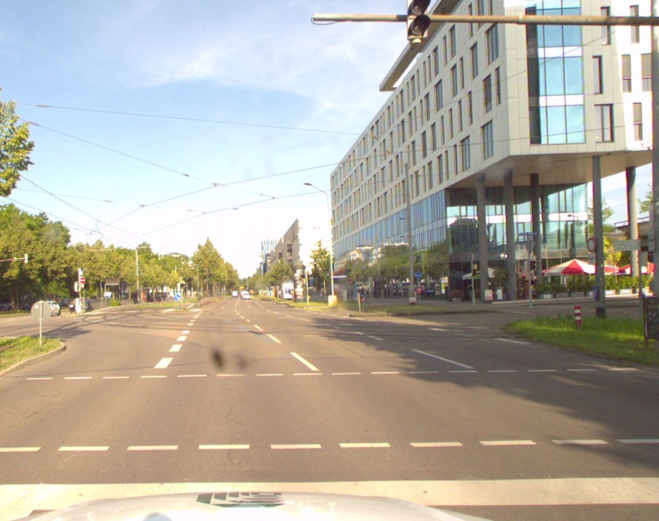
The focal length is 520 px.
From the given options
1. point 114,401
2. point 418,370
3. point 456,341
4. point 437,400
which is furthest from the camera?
point 456,341

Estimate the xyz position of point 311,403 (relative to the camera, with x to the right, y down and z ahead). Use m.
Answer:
(-0.27, 1.90, 7.04)

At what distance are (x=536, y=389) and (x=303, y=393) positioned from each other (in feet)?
11.3

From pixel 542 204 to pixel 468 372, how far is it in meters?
42.2

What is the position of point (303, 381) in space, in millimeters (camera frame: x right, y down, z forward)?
(-476, 1999, 8743)

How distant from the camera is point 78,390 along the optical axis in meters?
7.67

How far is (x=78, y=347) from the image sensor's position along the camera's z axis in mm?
14196

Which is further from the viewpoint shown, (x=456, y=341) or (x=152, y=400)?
(x=456, y=341)

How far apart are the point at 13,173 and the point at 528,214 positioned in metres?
50.5

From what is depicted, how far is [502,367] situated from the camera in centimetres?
1057

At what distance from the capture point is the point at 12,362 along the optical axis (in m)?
10.1

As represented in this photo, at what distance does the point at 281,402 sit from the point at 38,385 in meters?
4.39

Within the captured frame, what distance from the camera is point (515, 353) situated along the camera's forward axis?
12.6 metres

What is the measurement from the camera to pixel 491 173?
47.5m

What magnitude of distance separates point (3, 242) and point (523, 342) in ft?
185

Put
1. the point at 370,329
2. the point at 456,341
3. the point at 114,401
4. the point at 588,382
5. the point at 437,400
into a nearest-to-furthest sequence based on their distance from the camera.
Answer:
the point at 114,401 < the point at 437,400 < the point at 588,382 < the point at 456,341 < the point at 370,329

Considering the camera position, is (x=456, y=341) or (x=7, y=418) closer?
(x=7, y=418)

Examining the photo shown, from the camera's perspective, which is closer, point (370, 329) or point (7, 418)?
point (7, 418)

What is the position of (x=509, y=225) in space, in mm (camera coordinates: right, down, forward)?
(13821, -2671, 45599)

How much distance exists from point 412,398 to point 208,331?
13485 mm

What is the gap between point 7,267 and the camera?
5323 cm

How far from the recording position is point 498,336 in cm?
1618

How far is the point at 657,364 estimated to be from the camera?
1086 cm
